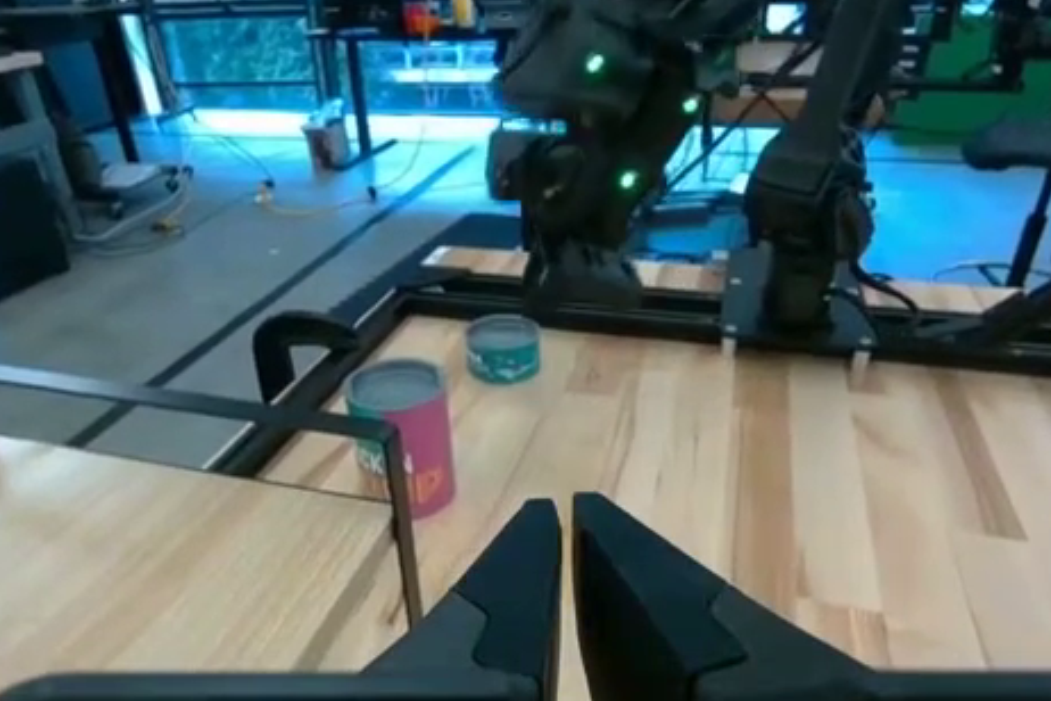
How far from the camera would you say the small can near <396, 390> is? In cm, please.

Roughly 45.6 cm from the viewpoint.

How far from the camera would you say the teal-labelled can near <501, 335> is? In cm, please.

Roughly 62.5 cm from the viewpoint.

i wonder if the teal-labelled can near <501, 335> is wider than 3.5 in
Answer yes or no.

no

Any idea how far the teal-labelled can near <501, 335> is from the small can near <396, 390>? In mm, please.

Approximately 188 mm.

